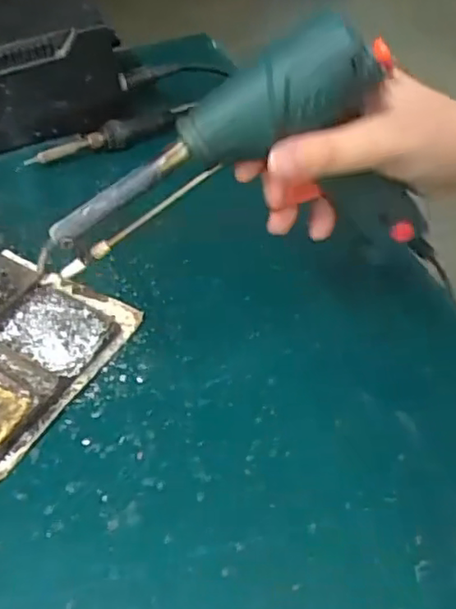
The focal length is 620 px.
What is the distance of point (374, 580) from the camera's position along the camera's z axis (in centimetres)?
29.3

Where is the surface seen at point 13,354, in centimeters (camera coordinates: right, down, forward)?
(-12.8, 3.0, 36.7)

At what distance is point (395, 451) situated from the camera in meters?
0.335

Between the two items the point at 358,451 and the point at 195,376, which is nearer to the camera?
the point at 358,451

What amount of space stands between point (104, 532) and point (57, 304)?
0.500ft

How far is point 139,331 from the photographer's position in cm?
39.2

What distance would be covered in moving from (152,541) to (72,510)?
0.146 ft

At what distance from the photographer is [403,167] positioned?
0.990 ft

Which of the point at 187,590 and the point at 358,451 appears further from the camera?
the point at 358,451

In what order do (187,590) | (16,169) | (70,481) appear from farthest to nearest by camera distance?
(16,169) > (70,481) > (187,590)

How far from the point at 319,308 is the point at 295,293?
0.067ft

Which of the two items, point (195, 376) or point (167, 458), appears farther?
point (195, 376)

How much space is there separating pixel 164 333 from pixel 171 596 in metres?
0.158

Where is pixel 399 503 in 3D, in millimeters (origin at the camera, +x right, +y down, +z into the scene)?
(87, 101, 318)

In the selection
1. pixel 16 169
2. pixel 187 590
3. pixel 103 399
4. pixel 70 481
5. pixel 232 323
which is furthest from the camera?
pixel 16 169

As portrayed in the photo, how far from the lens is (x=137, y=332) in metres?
0.392

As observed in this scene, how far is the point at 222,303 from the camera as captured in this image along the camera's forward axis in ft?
1.365

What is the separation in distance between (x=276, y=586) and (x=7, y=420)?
0.165 m

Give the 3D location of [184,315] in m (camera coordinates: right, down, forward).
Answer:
(-0.029, 0.007, 0.406)

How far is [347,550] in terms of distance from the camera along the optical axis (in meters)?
0.303

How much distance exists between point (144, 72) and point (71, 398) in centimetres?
31.3

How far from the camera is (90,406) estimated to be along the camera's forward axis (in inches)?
14.06

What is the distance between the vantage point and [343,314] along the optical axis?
0.398 m
